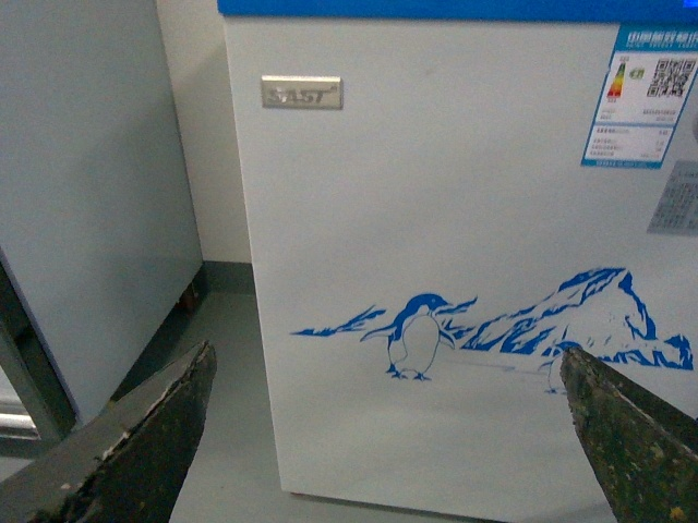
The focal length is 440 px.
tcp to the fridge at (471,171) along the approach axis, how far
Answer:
~305 mm.
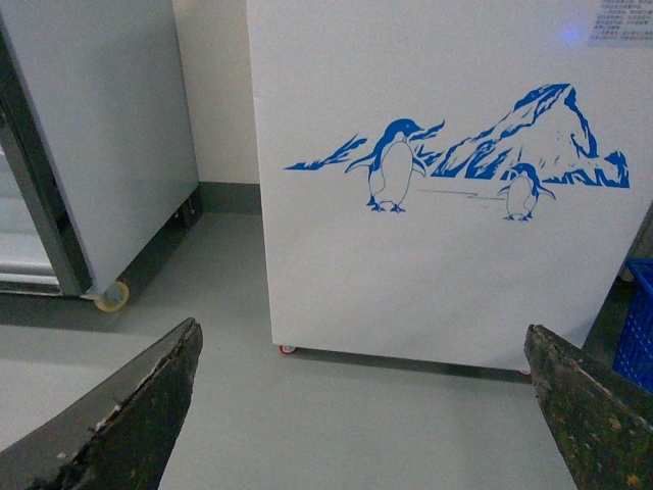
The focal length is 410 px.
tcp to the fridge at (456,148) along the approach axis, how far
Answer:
~399 mm.
